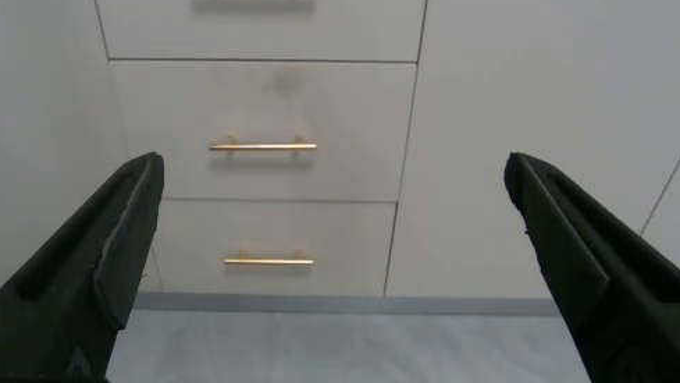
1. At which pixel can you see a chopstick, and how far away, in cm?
I can't tell, because I don't see any chopstick.
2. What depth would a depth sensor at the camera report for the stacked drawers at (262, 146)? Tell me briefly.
It's 63.9 cm away.
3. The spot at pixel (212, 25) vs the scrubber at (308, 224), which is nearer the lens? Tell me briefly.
I don't see a scrubber.
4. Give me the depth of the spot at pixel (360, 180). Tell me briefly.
Close to 69.5 cm.
